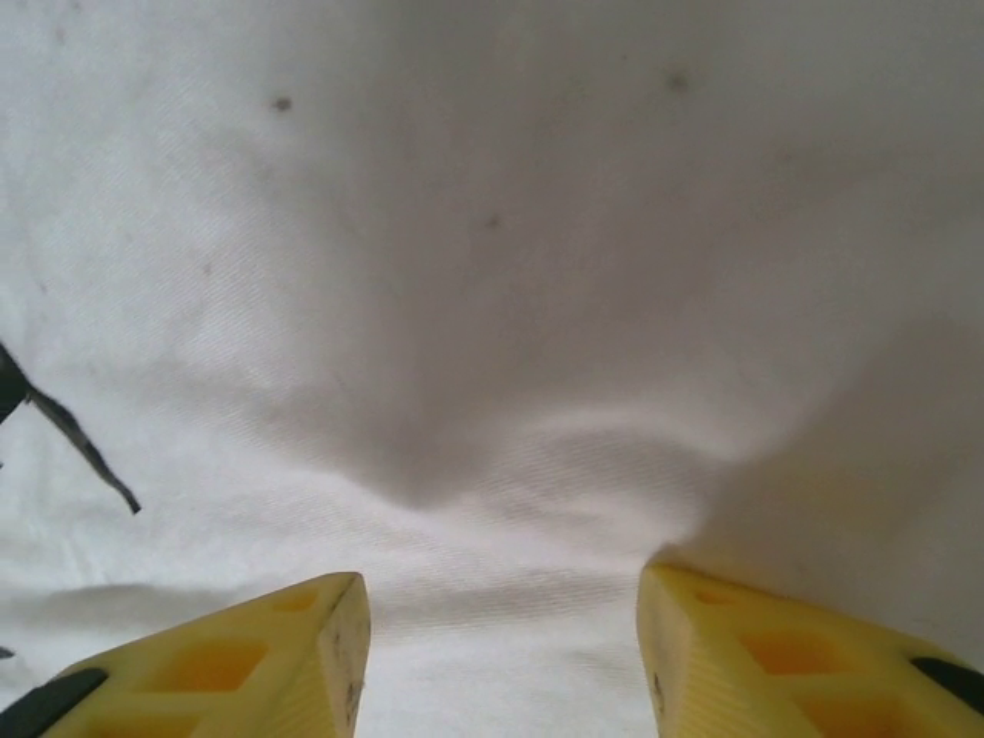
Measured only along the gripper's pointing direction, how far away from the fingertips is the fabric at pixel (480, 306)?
1.2 centimeters.
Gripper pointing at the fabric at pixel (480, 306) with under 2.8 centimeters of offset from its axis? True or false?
False.
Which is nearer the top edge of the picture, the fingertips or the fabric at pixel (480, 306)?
The fabric at pixel (480, 306).
